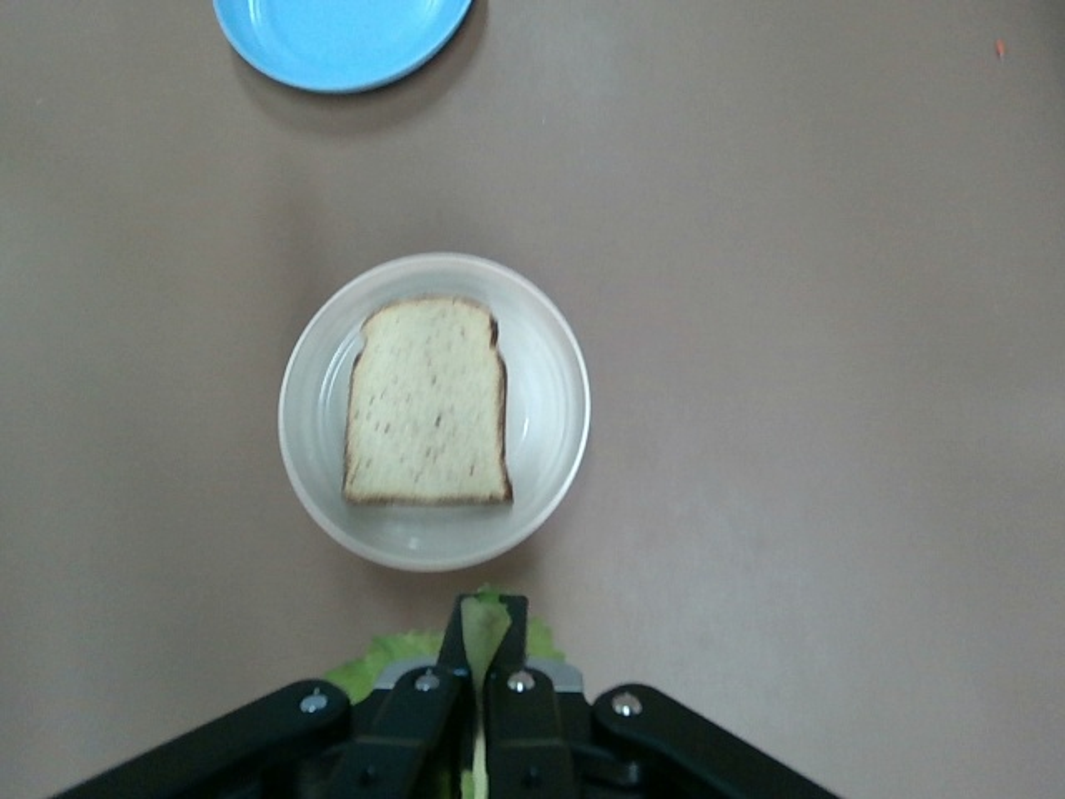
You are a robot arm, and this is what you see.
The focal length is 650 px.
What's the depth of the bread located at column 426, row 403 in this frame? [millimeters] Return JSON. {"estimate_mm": 413}
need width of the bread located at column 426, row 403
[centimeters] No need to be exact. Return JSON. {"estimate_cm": 10}
